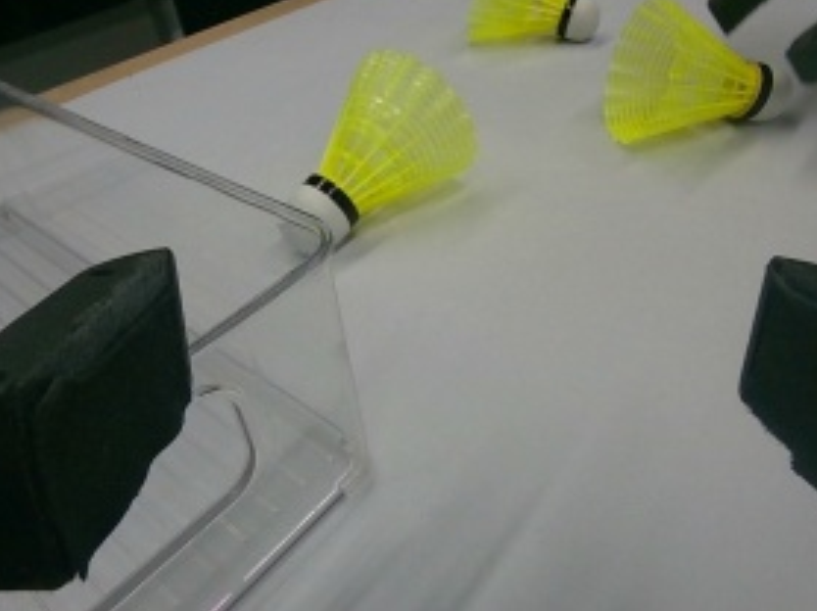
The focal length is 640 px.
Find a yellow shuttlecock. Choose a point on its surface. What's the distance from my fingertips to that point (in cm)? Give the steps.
Where the fingertips would meet: pixel (477, 320), depth: about 11.2 cm
Yellow shuttlecock: pixel (401, 148), depth: about 25.7 cm
Forward = object depth - fingertip depth = 25.7 - 11.2 = 14.5 cm
Right of the fingertips: about -1.8 cm
Down from the fingertips: about -6.7 cm
Total distance = sqrt(forward^2 + right^2 + down^2) = sqrt(14.5^2 + (-1.8)^2 + (-6.7)^2) = 16.1 cm
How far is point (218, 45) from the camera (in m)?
0.481
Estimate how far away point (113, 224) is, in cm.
21.5
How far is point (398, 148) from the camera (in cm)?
25.7
